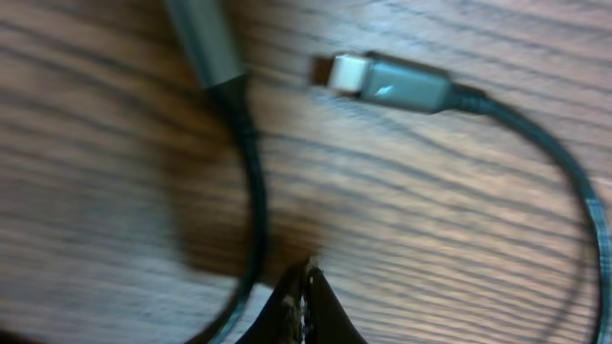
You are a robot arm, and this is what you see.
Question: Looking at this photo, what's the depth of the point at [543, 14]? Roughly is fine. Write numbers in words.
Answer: eight centimetres

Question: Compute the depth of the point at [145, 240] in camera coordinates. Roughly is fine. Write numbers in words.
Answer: nine centimetres

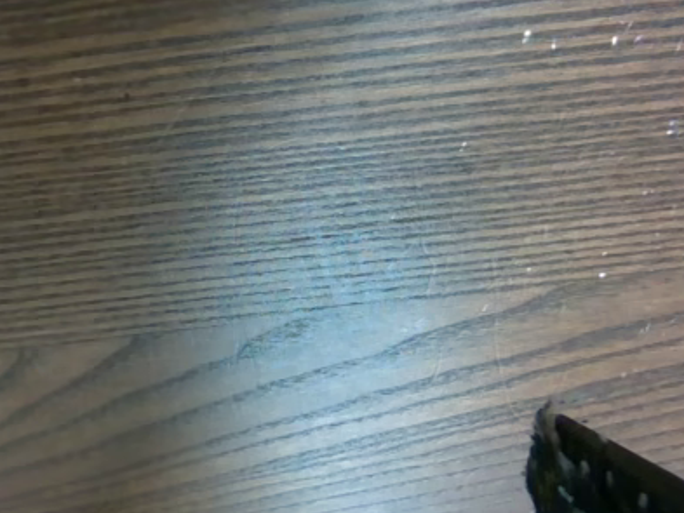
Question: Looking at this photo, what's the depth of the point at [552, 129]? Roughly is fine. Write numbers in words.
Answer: fourteen centimetres

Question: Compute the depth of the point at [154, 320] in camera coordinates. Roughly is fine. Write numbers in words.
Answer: fifteen centimetres

